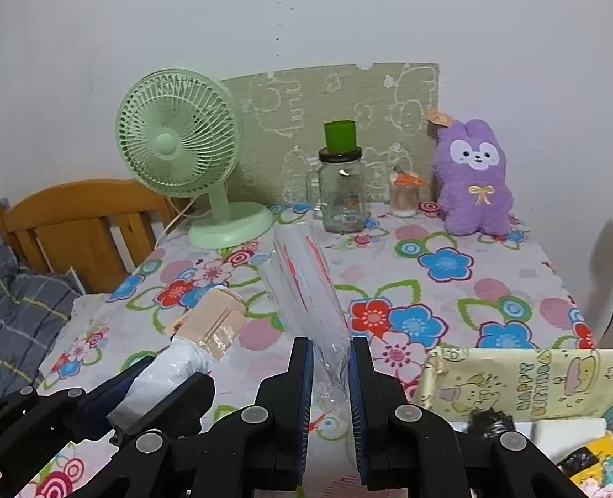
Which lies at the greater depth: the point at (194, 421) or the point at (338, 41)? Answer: That's the point at (338, 41).
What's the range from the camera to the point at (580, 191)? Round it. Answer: I'd estimate 23 inches.
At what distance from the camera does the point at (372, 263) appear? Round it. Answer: It's 20 inches away.
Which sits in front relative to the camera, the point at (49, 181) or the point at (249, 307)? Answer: The nearer one is the point at (249, 307).
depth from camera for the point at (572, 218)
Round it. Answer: The camera is 24 inches from the point at (572, 218).
